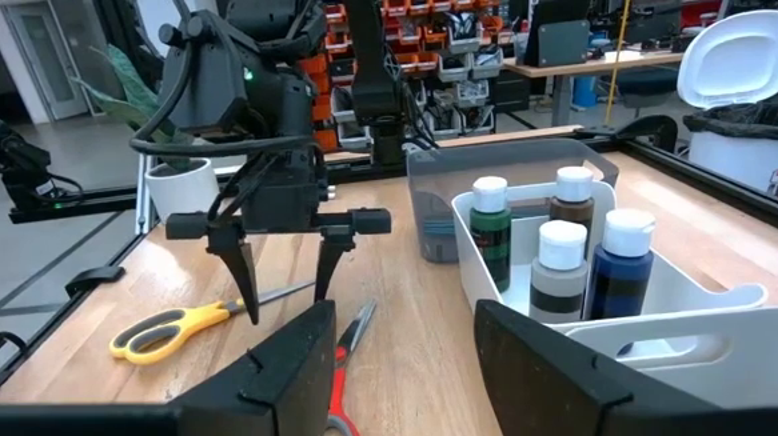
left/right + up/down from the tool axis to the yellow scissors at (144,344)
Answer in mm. left: 196, down: 157
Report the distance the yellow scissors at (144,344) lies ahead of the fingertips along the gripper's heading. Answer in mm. 219
